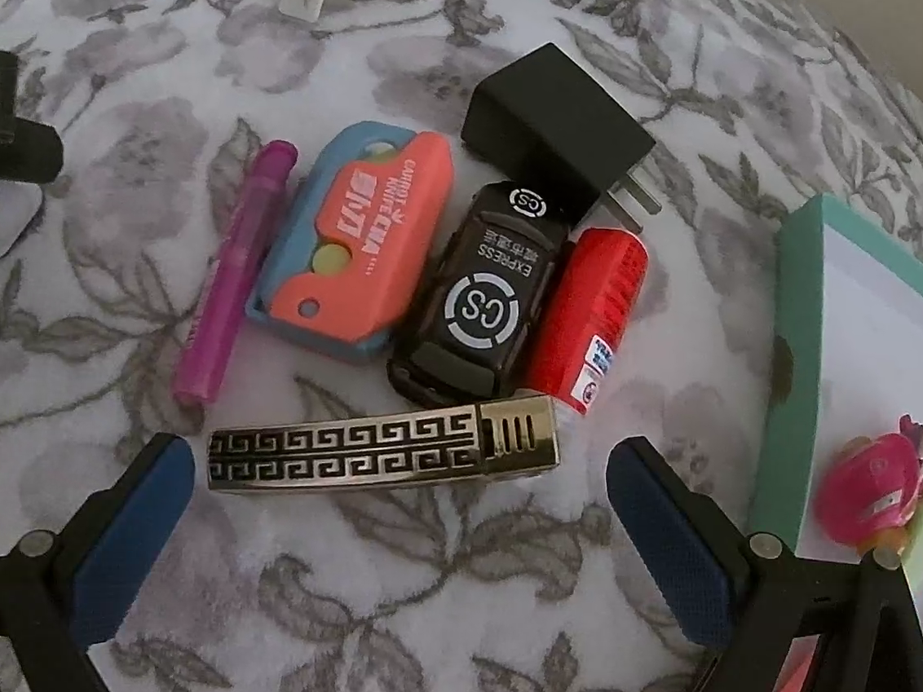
distance from camera to the black plug adapter at [559, 132]:
14 cm.
the purple pen at [235, 278] / the metal lighter at [378, 454] distance:
6 cm.
range the black toy car at [482, 304] to the teal box at [804, 353]:
11 cm.
